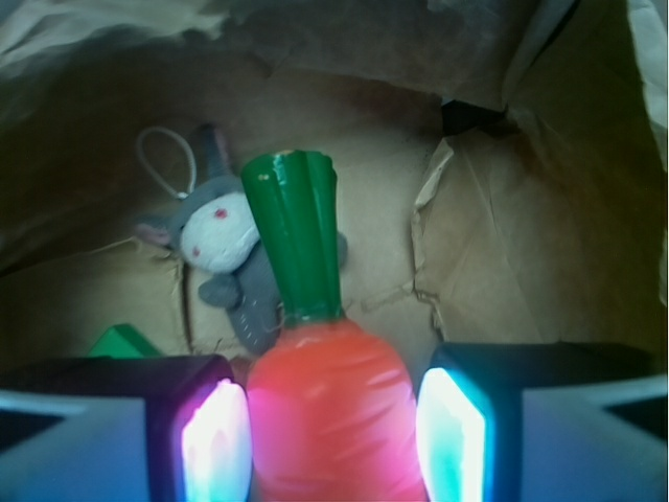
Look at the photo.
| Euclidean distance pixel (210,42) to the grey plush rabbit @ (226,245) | 64 mm |
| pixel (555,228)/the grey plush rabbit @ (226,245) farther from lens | Pixel (555,228) |
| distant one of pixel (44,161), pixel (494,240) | Pixel (494,240) |
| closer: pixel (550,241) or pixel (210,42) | Pixel (210,42) |
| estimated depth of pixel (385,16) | 90 mm |
